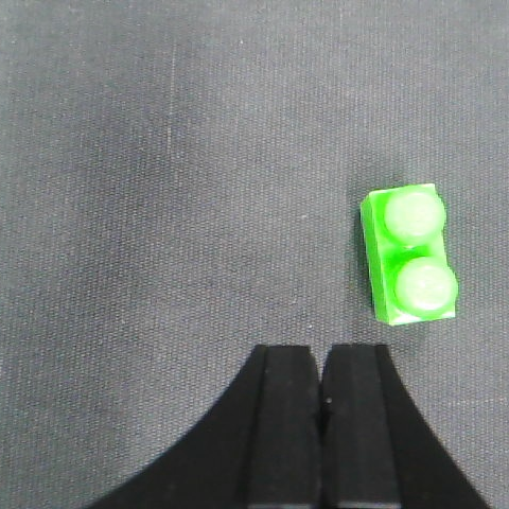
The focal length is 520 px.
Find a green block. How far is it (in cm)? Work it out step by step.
Location: (414, 283)
Edges: (400, 188), (419, 320)
Span in the image = √((419 - 400)² + (320 - 188)²) = 133 px
True span ≈ 5.8 cm
Depth = focal length × true span / span in the image = 520 × 5.8 / 133 = 22.7 cm
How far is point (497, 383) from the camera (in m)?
0.272
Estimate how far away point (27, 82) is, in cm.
26.8
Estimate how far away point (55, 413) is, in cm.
25.2
